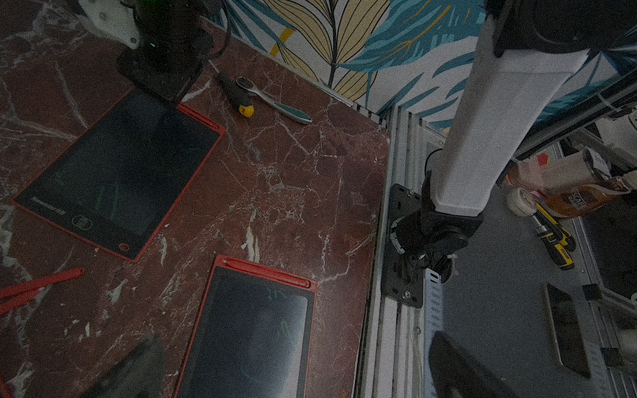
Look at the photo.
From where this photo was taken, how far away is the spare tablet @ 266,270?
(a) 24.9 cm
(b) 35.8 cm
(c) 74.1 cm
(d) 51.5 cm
(b) 35.8 cm
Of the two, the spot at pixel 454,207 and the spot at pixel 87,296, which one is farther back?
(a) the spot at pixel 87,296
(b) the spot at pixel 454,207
(b) the spot at pixel 454,207
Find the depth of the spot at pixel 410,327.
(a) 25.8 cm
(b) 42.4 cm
(b) 42.4 cm
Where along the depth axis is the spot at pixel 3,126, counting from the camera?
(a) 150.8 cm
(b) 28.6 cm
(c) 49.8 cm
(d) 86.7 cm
(b) 28.6 cm
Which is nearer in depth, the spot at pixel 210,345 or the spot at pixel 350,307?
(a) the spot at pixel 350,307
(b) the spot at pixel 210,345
(b) the spot at pixel 210,345
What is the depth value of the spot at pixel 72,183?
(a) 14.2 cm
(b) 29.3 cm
(b) 29.3 cm
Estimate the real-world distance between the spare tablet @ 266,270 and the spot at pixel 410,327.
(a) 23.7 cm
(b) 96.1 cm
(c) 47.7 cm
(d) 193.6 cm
(a) 23.7 cm
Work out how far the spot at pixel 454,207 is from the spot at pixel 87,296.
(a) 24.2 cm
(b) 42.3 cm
(b) 42.3 cm
